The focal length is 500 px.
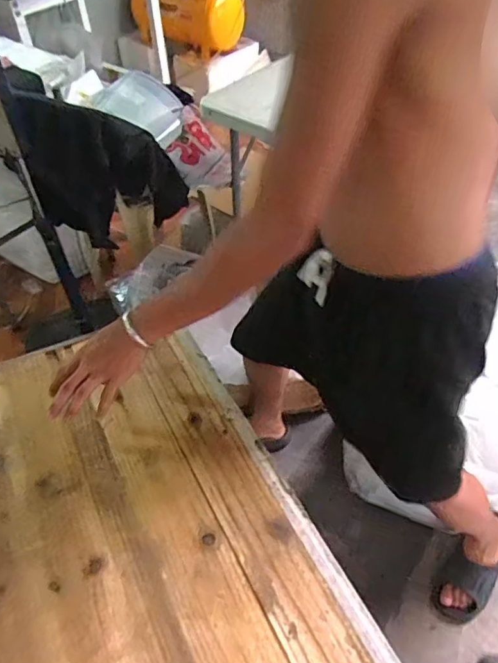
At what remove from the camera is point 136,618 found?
550 millimetres

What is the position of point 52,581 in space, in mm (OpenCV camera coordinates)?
(-229, 291, 577)

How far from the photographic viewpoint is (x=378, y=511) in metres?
1.32

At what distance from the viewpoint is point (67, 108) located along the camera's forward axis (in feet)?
3.85

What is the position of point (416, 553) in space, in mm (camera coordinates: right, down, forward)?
(423, 563, 1255)

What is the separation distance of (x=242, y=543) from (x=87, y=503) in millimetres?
207

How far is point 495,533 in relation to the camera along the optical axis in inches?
44.56

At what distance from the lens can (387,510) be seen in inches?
51.79

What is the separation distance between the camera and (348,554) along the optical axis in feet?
4.18

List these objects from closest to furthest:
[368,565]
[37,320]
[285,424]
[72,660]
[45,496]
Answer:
[72,660] < [45,496] < [368,565] < [285,424] < [37,320]

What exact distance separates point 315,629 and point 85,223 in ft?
3.77

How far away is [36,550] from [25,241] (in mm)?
1461

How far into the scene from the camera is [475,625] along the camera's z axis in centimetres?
114.2

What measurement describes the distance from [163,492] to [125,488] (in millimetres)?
50

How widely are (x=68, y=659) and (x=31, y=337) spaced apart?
5.042 feet

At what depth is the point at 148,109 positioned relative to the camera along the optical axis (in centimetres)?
141.5

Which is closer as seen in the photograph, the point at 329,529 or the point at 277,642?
the point at 277,642

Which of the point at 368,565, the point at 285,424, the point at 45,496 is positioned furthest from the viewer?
the point at 285,424

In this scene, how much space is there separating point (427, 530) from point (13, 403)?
1.04 meters

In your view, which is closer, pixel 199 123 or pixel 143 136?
pixel 143 136

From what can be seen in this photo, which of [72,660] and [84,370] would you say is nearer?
[72,660]

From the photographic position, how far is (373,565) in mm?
1252

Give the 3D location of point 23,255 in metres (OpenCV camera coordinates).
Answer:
(-0.839, -0.282, 1.875)
